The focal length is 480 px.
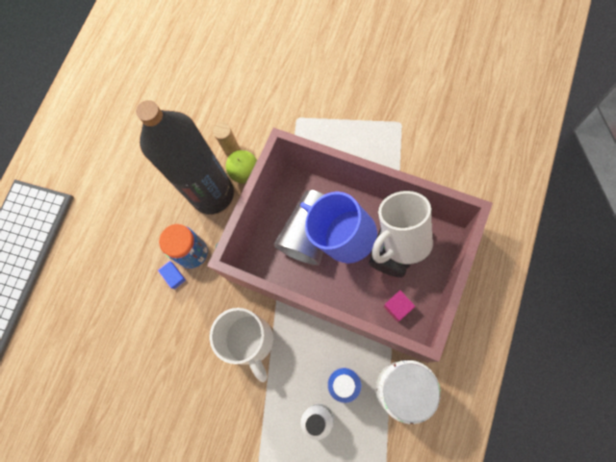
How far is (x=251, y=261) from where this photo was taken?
886 millimetres

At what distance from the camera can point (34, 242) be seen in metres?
0.92

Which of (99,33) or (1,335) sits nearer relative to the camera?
(1,335)

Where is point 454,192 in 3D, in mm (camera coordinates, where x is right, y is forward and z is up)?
(233, 768, 62)

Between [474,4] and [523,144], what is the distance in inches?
12.83

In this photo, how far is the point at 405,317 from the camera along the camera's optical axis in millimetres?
835

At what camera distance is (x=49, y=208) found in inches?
36.82

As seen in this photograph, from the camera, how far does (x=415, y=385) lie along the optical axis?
673 mm

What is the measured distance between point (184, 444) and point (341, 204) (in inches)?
18.84

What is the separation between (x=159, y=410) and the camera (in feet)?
2.72

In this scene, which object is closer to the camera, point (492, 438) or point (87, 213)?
point (87, 213)

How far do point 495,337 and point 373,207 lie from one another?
30.6 centimetres

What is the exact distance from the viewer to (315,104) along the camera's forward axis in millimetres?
967

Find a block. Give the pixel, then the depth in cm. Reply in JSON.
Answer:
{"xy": [398, 306], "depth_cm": 80.6}

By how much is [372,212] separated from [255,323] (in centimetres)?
29.3

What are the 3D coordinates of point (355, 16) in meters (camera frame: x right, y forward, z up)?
(0.100, 1.016, 0.449)

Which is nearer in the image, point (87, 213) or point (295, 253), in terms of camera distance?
point (295, 253)

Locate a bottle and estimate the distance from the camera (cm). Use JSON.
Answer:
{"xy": [317, 422], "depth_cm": 71.2}

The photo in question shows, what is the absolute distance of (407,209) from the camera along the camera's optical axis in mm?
768

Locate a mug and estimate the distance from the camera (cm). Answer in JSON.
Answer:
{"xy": [404, 239], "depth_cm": 71.3}
